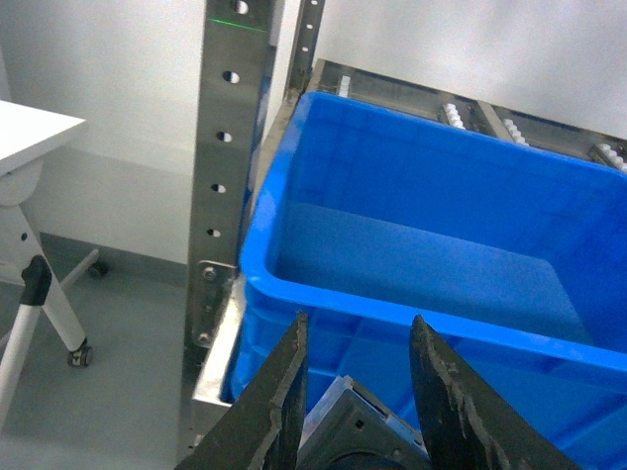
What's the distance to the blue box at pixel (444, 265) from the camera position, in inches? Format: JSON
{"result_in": 20.7}
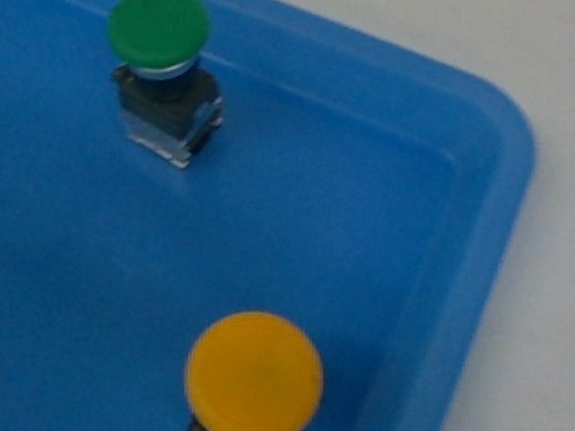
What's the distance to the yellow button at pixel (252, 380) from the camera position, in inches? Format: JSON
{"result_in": 8.7}
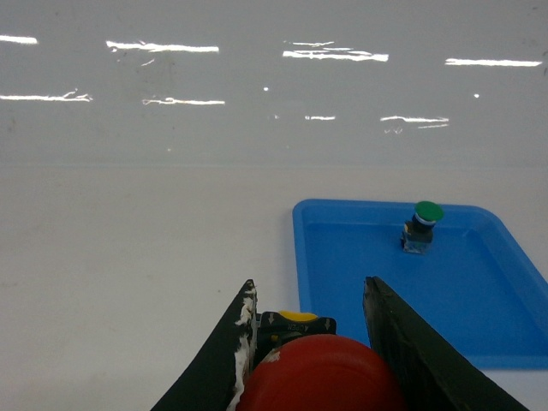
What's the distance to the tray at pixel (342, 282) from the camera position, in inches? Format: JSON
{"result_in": 18.2}
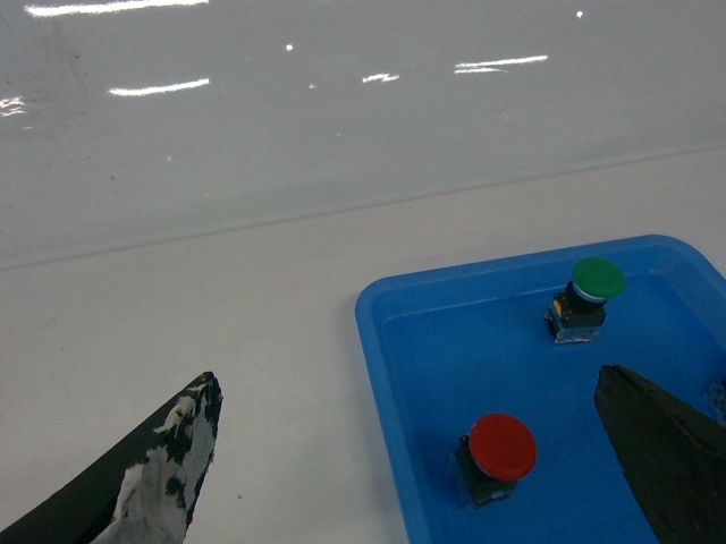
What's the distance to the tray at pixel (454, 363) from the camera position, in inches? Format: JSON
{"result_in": 15.1}
